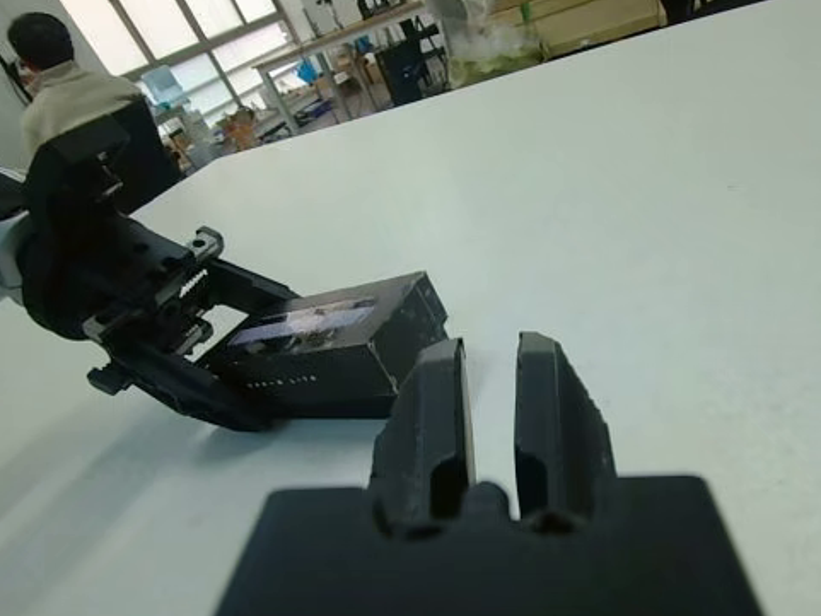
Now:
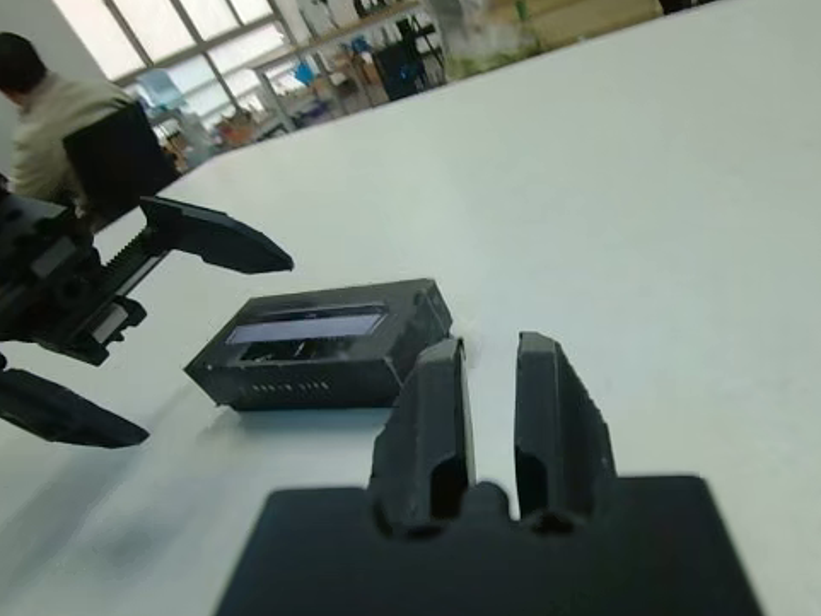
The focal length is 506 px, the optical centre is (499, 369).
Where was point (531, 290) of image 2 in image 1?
[536, 298]
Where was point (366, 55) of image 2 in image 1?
[369, 55]
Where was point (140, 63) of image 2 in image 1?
[144, 61]
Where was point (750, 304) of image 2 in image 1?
[754, 316]
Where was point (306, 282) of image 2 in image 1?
[308, 285]
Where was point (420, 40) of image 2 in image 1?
[424, 41]
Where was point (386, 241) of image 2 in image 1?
[390, 245]
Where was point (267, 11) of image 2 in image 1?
[270, 9]
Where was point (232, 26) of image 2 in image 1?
[236, 24]
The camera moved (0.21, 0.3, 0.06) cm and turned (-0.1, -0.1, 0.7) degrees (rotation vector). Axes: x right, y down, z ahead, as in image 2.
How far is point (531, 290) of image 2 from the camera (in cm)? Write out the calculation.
Match in image 1: (536, 298)
Lens distortion: small
With the camera's turn undone = (536, 298) rotated by (0.1, 0.1, -0.7) degrees = (536, 297)
Parallax in y = 297 - 290 = 7 px, too small to triangulate
Depth ≈ 24.4 cm
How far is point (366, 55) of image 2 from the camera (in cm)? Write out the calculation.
Match in image 1: (369, 55)
Lens distortion: small
With the camera's turn undone = (369, 55) rotated by (0.1, 0.1, -0.7) degrees = (366, 56)
Parallax in y = 56 - 55 = 1 px, too small to triangulate
Depth ≈ 368.2 cm
